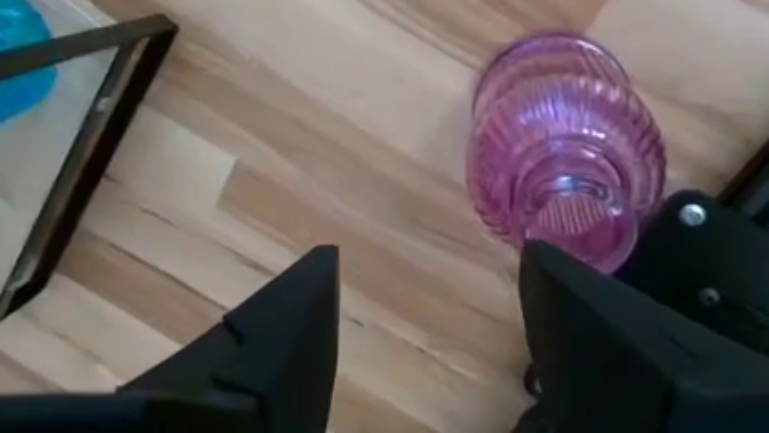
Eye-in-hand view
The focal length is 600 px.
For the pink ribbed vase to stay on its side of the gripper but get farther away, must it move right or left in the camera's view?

Right.

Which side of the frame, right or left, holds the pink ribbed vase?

Right.

